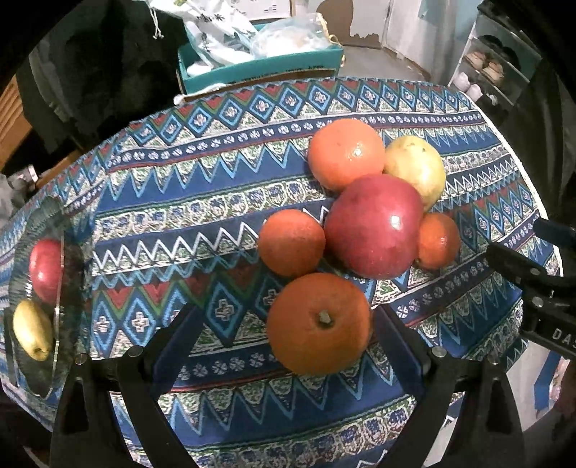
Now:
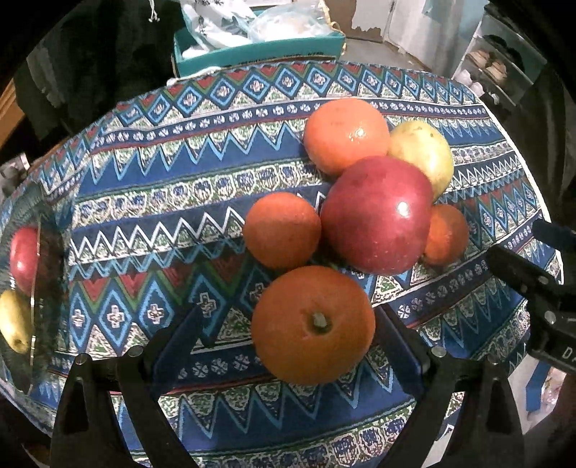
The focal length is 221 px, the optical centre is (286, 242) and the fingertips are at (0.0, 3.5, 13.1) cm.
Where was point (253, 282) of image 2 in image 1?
[266, 288]
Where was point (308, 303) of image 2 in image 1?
[314, 305]
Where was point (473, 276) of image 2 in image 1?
[469, 277]
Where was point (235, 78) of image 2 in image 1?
[242, 98]
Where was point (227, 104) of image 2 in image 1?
[235, 124]
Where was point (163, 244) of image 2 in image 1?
[183, 256]
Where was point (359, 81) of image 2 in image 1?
[358, 97]
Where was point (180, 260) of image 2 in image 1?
[200, 270]
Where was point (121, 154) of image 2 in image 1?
[138, 172]
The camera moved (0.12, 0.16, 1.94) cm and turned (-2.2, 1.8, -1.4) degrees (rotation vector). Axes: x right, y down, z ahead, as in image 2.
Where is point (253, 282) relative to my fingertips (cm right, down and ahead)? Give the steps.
Same point in image 1: (266, 288)
Lens distortion: small
With the camera's turn undone = (266, 288) rotated by (2.2, -1.8, 1.4) degrees = (258, 279)
Disparity in x = 258 - 253 = 5 px, too small to triangulate
Depth ~ 14.2 cm
Right of the camera = (x - centre x) * depth / focal length = (253 - 286) * 14.2 / 221 = -2.1 cm
Down from the camera = (y - centre y) * depth / focal length = (282 - 242) * 14.2 / 221 = 2.6 cm
Offset = (right, down, depth) - fingertips = (-2.1, 2.6, 14.2) - (0.0, 3.5, 13.1) = (-2.1, -0.9, 1.1) cm
Between the fingers? maybe
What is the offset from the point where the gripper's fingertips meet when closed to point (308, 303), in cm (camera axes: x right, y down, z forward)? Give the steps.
Same point in image 1: (314, 305)
Lens distortion: small
With the camera's turn undone = (314, 305) rotated by (2.2, -1.8, 1.4) degrees = (305, 296)
Disparity in y = 296 - 303 = -7 px, too small to triangulate
Depth ~ 9.0 cm
Right of the camera = (x - centre x) * depth / focal length = (308 - 286) * 9.0 / 221 = 0.9 cm
Down from the camera = (y - centre y) * depth / focal length = (303 - 242) * 9.0 / 221 = 2.5 cm
Offset = (right, down, depth) - fingertips = (0.9, 2.5, 9.0) - (0.0, 3.5, 13.1) = (0.9, -1.0, -4.1) cm
Between the fingers? no
